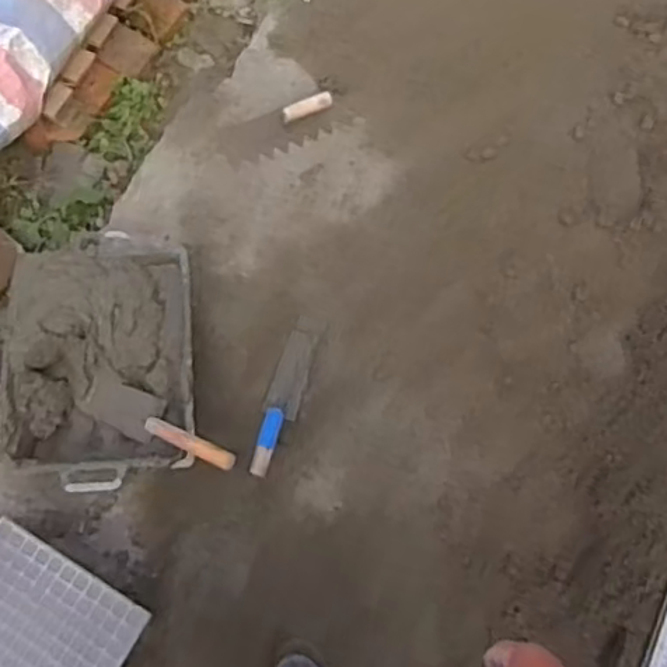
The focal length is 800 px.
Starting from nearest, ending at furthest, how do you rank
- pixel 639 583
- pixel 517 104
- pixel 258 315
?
pixel 639 583, pixel 258 315, pixel 517 104

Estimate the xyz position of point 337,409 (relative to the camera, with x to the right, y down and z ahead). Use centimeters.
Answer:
(0.4, 13.9, 151.6)

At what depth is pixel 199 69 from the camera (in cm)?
177.1

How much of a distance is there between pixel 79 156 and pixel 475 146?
2.783 ft

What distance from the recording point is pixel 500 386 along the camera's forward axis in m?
1.557

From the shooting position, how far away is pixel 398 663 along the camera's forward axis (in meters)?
1.400

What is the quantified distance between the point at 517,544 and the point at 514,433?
7.78 inches

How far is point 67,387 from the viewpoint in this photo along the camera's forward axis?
56.34 inches

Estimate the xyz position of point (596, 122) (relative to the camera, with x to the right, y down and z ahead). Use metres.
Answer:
(0.565, -0.461, 1.743)

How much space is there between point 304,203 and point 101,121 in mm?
490

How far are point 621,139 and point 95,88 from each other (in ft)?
3.716

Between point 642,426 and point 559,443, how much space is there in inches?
5.75

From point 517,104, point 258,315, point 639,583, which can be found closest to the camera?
point 639,583

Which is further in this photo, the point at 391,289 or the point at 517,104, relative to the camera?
the point at 517,104

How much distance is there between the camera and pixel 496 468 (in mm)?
1520

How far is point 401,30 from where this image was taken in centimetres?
179.5

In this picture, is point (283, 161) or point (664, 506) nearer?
point (664, 506)

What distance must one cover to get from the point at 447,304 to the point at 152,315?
57.7 centimetres

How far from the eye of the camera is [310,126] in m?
1.679

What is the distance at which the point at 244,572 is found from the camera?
1.402 m

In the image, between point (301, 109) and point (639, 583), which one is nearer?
point (639, 583)

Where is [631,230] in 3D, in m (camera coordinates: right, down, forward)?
(0.598, -0.213, 1.644)

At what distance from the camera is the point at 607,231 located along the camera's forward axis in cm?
165.0
